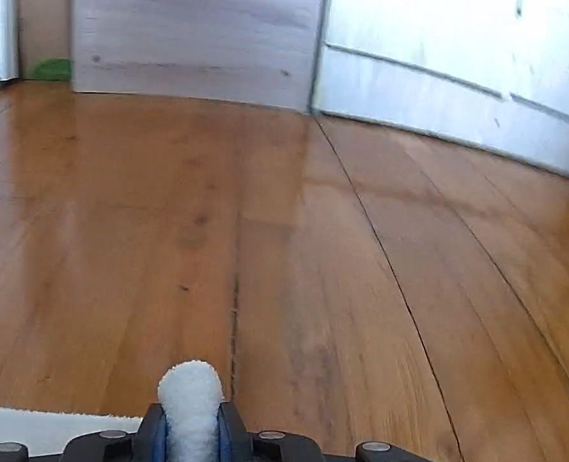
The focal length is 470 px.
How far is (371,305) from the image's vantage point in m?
0.369

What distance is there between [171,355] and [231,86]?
645 mm

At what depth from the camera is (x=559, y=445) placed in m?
0.273

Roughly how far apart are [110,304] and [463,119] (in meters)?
0.771

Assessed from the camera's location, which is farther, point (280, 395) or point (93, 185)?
point (93, 185)

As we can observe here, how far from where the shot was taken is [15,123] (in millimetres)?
626

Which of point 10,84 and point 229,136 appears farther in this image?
point 10,84

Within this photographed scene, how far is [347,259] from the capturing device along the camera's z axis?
16.56 inches

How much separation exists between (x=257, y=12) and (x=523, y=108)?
53.1 cm

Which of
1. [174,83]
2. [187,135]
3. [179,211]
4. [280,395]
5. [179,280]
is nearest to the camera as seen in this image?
[280,395]

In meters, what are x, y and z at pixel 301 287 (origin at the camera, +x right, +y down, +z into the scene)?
(0.013, 0.043, 0.372)

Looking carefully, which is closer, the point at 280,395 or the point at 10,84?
the point at 280,395

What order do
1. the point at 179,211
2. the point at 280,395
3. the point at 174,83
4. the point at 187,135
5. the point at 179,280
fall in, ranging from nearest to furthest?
the point at 280,395, the point at 179,280, the point at 179,211, the point at 187,135, the point at 174,83

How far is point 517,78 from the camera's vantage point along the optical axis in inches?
32.64

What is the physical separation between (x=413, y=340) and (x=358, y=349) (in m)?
0.051

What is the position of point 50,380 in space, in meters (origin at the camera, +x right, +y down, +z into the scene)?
(-0.134, 0.085, 0.244)

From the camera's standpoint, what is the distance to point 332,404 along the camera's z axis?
0.898 ft

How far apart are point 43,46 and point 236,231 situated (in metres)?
0.707

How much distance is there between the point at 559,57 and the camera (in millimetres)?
807

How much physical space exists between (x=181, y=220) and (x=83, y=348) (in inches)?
7.15

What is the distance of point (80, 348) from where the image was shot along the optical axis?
271 mm

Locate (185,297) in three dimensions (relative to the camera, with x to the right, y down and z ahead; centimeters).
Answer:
(-7.1, 4.7, 33.6)

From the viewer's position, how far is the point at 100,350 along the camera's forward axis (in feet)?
0.900
